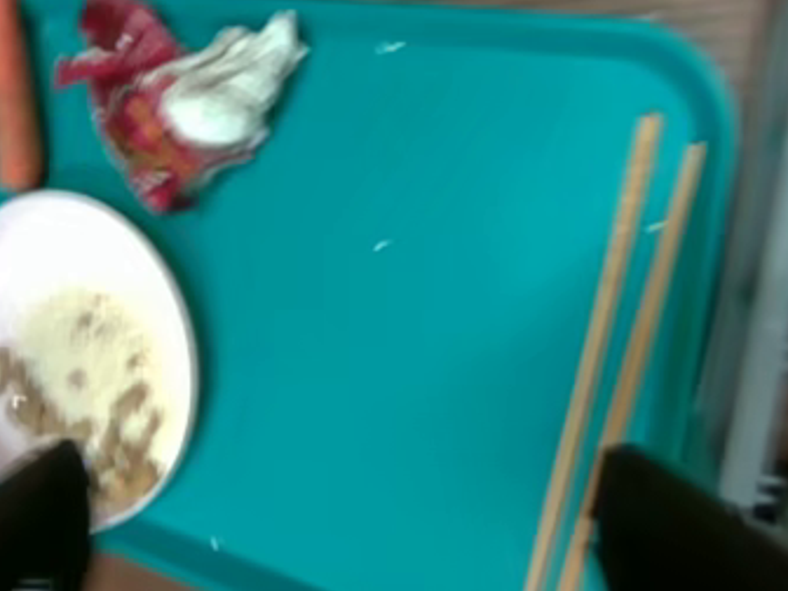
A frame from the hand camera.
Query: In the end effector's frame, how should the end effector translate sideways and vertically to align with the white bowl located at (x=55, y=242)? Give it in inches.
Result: left by 6.5 inches, then down by 5.0 inches
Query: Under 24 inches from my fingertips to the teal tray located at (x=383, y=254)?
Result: yep
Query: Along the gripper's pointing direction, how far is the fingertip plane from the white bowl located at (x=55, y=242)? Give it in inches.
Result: 12.1 inches
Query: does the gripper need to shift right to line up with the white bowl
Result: nope
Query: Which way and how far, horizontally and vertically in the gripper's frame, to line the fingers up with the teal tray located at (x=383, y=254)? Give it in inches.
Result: right by 0.7 inches, then down by 4.0 inches
